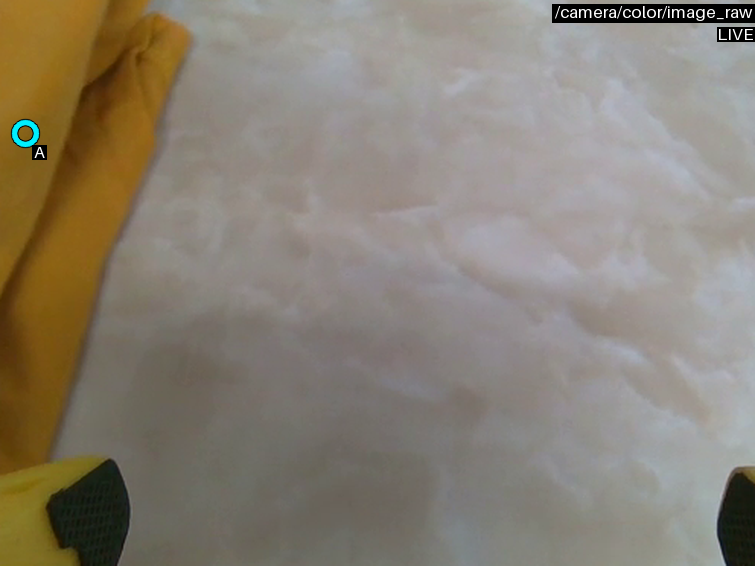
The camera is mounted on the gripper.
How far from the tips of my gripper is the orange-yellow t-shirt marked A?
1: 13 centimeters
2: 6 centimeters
1: 13 centimeters
